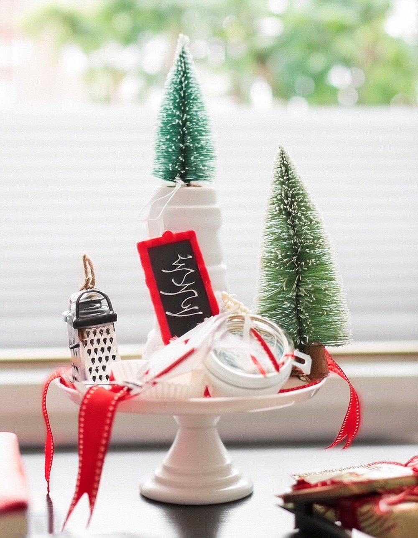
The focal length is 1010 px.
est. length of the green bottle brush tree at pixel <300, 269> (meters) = 0.188
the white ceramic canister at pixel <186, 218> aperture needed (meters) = 0.056
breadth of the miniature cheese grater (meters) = 0.036
